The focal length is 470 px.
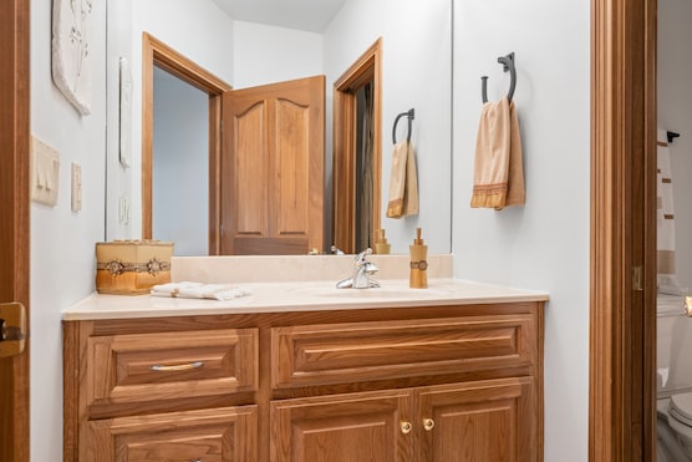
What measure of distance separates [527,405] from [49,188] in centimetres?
141

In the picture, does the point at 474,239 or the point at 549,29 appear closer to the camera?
the point at 549,29

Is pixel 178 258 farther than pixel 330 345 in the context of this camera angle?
Yes

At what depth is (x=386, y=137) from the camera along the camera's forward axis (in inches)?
79.3

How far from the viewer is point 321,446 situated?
1.26 m

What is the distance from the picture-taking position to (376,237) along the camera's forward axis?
1.97 metres

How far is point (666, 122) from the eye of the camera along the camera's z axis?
1.70 m

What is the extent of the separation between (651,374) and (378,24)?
159 cm

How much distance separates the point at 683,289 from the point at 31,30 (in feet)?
6.69

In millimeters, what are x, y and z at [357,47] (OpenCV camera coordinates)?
(48, -758, 1952)

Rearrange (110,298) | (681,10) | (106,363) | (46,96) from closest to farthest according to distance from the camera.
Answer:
(46,96) < (106,363) < (110,298) < (681,10)

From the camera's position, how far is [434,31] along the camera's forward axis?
202 centimetres

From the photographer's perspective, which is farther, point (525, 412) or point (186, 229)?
point (186, 229)

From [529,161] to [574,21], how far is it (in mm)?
424

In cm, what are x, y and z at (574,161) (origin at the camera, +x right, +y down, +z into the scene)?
(67, -20, 138)

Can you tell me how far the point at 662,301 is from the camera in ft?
5.64

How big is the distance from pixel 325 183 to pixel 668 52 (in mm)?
1314

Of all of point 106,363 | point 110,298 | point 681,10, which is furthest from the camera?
point 681,10

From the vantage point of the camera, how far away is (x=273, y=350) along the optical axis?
1.22 meters

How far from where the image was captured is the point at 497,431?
1423mm

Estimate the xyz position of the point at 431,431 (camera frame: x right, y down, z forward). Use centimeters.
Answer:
(25, 58, 136)

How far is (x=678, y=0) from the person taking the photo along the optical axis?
170 centimetres

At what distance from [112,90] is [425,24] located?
128cm
